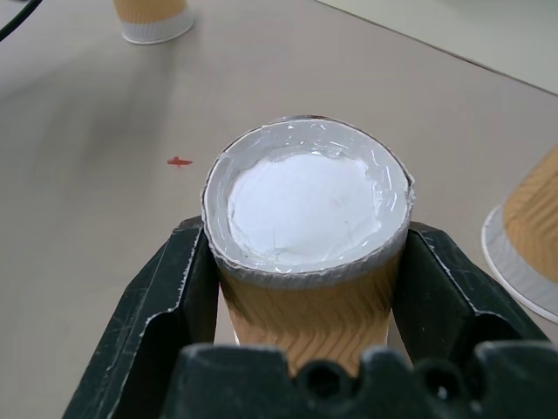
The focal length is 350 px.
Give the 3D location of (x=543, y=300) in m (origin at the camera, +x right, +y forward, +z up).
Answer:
(0.116, 0.145, -0.041)

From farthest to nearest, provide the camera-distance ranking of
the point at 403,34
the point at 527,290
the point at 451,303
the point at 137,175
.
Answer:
the point at 403,34
the point at 137,175
the point at 527,290
the point at 451,303

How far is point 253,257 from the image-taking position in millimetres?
74

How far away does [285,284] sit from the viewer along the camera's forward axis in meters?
0.070

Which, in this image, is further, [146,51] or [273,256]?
[146,51]

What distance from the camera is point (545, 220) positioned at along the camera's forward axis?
5.34 inches

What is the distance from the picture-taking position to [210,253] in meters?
0.088

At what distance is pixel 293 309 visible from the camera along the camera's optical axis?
0.074 metres

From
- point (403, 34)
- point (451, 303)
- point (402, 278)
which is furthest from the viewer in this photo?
point (403, 34)

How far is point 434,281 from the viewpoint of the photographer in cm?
7.1

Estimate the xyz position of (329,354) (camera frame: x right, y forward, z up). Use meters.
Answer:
(0.014, 0.084, -0.037)

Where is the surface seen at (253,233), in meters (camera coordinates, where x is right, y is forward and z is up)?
(-0.005, 0.078, -0.006)

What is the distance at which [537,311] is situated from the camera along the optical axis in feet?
0.490

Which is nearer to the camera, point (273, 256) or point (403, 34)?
point (273, 256)

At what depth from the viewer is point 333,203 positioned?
80 mm

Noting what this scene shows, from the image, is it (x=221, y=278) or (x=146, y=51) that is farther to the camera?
(x=146, y=51)

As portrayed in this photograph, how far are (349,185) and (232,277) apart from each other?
1.38 inches

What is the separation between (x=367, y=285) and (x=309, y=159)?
0.115 feet

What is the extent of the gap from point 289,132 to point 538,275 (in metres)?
0.127

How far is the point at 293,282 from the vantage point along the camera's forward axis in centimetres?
6.9

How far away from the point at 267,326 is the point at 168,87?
0.839ft

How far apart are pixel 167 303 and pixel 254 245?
0.023m

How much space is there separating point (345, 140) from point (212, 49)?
0.277 m
